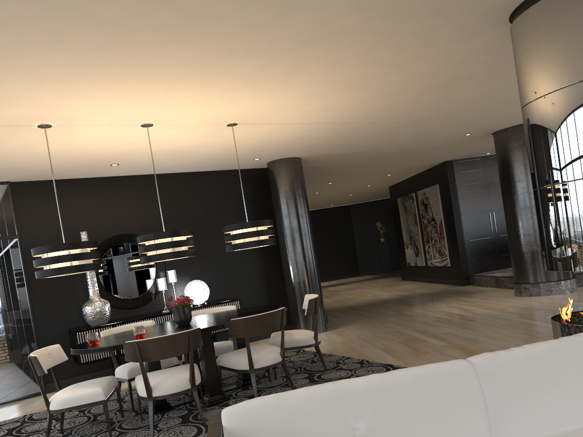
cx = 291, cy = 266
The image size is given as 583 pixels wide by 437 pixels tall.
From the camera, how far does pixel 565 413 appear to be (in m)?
1.89

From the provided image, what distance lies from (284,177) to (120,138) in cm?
297

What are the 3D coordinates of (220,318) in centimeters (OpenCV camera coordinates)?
(-71, 51, 498)

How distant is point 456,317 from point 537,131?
4.23 metres

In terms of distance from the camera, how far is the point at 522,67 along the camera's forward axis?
11.5ft

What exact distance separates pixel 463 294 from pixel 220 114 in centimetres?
649

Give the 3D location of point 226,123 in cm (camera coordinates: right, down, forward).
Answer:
(-67, -149, 522)

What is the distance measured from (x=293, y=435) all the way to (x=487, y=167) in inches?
412

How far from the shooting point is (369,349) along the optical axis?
19.9ft

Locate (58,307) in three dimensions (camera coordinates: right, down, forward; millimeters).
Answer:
(-3040, 535, 6569)

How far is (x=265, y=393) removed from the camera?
478cm

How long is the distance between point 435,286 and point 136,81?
9.30 m

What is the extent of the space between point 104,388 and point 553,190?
148 inches

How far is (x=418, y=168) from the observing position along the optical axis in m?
11.3

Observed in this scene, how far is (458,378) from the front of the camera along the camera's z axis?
6.13 feet

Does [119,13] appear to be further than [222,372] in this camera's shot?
No

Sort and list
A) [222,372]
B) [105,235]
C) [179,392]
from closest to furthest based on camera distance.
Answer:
[179,392] < [222,372] < [105,235]

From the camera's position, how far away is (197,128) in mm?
5245

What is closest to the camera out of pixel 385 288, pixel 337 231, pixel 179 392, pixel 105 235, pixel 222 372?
pixel 179 392

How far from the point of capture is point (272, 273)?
8174mm

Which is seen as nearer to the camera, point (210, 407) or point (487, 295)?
point (210, 407)

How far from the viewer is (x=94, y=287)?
21.0ft

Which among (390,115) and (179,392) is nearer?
(179,392)
